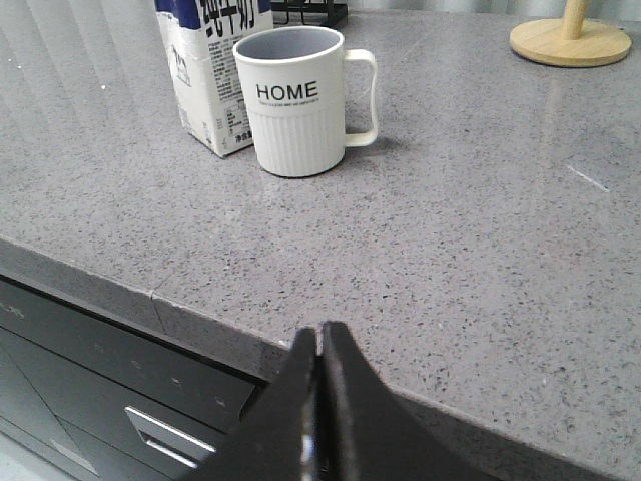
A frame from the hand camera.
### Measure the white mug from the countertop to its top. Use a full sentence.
The white mug rises 9.7 centimetres from the countertop.

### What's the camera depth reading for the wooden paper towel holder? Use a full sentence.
From the look of it, the wooden paper towel holder is 53.3 centimetres from the camera.

